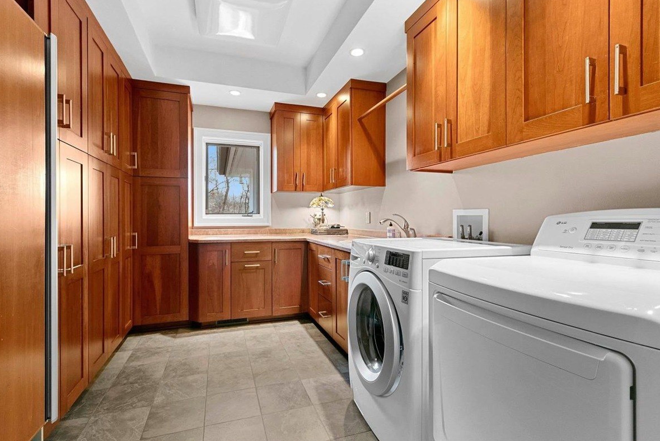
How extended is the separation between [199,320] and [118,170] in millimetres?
1537

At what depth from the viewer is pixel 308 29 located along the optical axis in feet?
8.76

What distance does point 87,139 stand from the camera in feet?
6.26

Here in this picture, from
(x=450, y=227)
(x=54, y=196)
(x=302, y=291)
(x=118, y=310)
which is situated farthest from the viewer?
(x=302, y=291)

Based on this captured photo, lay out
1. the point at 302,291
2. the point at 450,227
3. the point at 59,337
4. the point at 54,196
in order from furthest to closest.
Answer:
1. the point at 302,291
2. the point at 450,227
3. the point at 59,337
4. the point at 54,196

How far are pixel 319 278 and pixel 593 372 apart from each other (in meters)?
2.51

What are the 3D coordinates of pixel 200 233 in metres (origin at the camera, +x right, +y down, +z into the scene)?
(-1.47, 0.15, 3.61)

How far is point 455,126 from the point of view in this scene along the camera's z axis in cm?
162

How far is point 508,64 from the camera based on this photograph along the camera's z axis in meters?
1.30

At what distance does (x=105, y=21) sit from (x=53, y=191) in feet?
4.95

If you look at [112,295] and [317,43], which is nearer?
[112,295]

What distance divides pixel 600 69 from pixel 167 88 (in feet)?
10.9

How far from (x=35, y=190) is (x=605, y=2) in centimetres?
203

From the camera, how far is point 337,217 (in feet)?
13.4

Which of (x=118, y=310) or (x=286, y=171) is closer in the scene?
(x=118, y=310)

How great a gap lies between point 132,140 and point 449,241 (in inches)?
114

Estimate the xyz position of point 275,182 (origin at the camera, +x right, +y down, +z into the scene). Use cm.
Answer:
(-62, -43, 365)

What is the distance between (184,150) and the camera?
318 centimetres

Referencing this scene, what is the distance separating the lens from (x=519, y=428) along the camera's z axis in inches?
29.6

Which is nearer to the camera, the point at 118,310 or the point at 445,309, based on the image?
the point at 445,309

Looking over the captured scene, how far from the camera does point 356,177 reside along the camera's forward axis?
295cm

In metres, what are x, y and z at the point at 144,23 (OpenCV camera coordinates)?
(-1.49, -1.58, 2.57)

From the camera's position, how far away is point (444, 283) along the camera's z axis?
1041 millimetres
